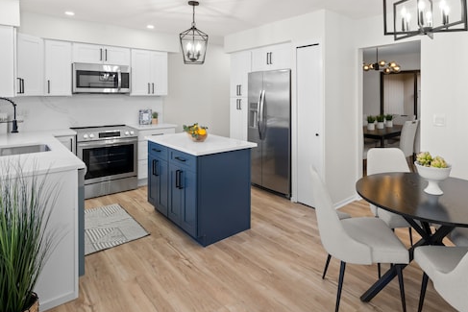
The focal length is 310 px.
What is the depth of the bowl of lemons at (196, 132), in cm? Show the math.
Edge pixels: (183, 129), (207, 129)
Actual size: about 25.4 cm
Size in the image = 207 - 183 = 24 px
Distance from the camera = focal length * actual size / size in the image = 310 * 25.4 / 24 = 328.1 cm
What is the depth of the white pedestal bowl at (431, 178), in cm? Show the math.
Edge pixels: (416, 168), (451, 168)
Actual size: about 23.5 cm
Size in the image = 451 - 416 = 35 px
Distance from the camera = focal length * actual size / size in the image = 310 * 23.5 / 35 = 208.1 cm
